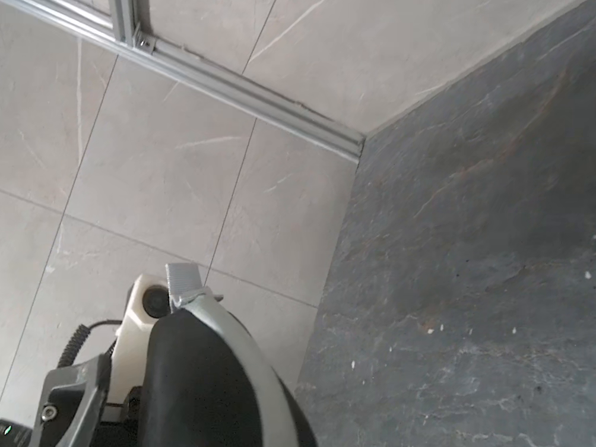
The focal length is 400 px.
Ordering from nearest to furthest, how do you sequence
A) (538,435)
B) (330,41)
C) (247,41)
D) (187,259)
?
1. (538,435)
2. (330,41)
3. (247,41)
4. (187,259)

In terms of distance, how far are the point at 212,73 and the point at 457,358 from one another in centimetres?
54.7

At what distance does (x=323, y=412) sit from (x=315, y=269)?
26.7cm

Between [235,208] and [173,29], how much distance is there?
0.276 meters

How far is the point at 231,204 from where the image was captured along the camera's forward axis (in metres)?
0.689

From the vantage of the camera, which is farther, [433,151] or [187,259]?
[187,259]

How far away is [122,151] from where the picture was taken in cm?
63.6

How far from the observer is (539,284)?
30.9 centimetres

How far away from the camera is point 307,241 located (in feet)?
2.384

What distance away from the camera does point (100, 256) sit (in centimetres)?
60.4

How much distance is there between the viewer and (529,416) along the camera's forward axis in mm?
276

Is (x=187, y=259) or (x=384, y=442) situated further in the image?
(x=187, y=259)

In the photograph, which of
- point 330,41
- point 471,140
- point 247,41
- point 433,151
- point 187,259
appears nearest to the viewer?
point 471,140

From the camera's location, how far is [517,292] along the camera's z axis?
0.322m

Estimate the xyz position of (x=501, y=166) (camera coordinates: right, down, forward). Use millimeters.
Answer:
(176, -44, 390)

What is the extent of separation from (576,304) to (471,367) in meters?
0.087

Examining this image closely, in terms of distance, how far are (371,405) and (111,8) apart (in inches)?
23.31

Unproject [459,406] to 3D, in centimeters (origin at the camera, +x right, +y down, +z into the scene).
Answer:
(12.5, 13.7, 32.7)

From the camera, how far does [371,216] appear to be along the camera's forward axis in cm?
58.5

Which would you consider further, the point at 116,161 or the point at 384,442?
the point at 116,161

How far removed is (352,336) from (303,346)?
0.212 metres

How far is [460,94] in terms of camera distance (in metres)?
0.494

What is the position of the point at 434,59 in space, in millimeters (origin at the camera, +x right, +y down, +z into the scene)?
(155, -177, 521)
